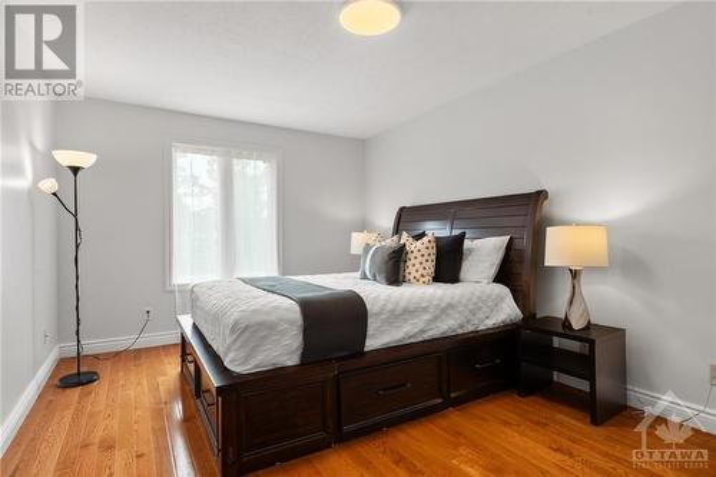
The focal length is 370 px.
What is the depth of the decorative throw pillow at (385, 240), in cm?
344.9
